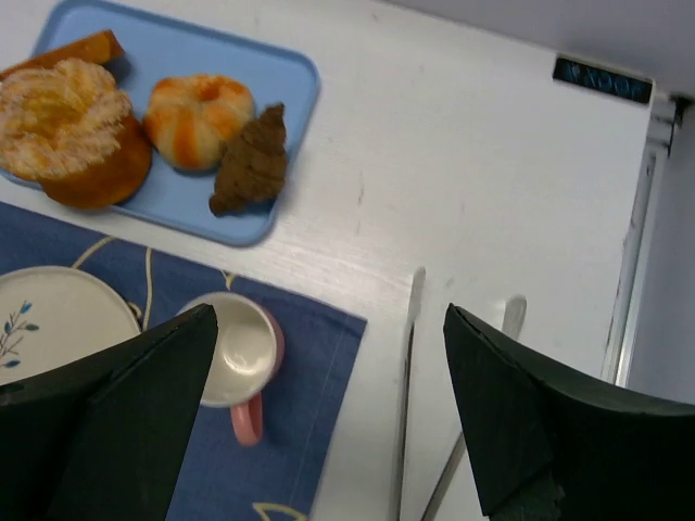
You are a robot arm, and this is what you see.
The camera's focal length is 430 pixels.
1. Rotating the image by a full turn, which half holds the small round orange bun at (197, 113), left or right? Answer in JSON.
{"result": "left"}
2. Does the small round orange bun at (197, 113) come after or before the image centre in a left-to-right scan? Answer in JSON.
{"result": "before"}
